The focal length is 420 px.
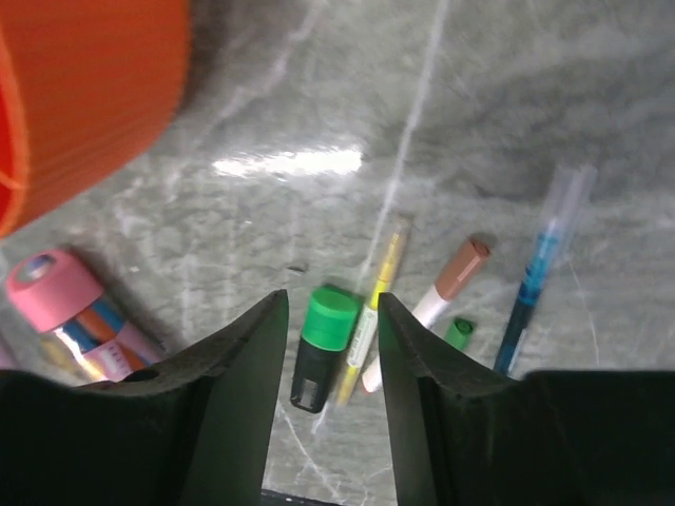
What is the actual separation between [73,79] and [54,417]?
0.101 m

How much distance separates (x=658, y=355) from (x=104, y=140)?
252 millimetres

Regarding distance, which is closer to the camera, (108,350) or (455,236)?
(455,236)

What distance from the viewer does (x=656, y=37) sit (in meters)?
0.133

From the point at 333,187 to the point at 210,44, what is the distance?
79mm

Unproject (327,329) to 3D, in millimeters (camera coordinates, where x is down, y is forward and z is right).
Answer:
(42, 222, -9)

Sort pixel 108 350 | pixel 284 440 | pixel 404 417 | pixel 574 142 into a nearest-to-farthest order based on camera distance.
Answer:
pixel 404 417 < pixel 574 142 < pixel 108 350 < pixel 284 440

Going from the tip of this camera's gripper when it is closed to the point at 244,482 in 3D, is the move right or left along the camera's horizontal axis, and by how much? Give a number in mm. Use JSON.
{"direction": "left", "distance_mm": 17}

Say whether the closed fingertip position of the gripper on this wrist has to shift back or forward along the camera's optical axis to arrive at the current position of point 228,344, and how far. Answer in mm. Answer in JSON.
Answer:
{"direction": "back", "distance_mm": 54}

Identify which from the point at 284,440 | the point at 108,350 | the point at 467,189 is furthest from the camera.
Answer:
the point at 284,440

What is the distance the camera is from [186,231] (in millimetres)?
233

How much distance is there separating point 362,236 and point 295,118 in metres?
0.063

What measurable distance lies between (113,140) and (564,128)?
0.160 m

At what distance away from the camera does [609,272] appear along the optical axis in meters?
0.181

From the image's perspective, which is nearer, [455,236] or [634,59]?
[634,59]

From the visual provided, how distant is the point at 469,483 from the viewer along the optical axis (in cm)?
5.1

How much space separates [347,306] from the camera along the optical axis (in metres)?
0.217

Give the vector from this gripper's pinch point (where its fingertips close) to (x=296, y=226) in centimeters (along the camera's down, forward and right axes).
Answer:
(-3.1, 6.2, -1.9)

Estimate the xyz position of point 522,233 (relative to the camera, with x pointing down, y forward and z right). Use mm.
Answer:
(-8, 182, 78)

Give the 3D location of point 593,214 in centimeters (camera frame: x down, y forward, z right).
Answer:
(-1.5, 16.9, 10.2)

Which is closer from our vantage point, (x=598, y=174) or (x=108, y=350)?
(x=598, y=174)

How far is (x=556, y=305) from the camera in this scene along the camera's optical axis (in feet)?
0.644

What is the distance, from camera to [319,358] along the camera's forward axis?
0.785 feet

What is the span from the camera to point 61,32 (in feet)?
0.327

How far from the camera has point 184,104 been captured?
19.0 cm

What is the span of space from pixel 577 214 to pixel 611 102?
0.044 meters

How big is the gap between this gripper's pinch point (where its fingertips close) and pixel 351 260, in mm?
67
